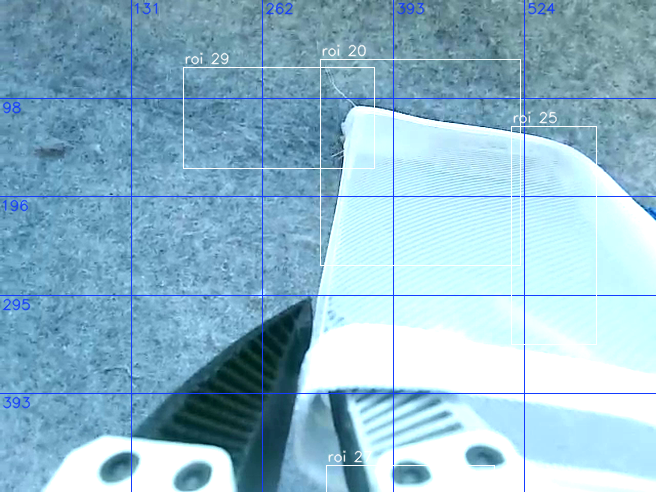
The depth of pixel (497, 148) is two hundred sixty-one millimetres.
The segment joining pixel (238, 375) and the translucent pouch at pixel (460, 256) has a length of one hundred sixty-nine millimetres.
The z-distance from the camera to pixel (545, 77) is two hundred seventy-six millimetres.
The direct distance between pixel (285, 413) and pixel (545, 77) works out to two hundred sixty millimetres.
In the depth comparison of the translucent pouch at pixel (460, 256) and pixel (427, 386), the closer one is pixel (427, 386).
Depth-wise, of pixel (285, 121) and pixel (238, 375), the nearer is pixel (238, 375).
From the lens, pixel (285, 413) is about one hundred six millimetres away.
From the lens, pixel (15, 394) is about two hundred seventy-seven millimetres away.
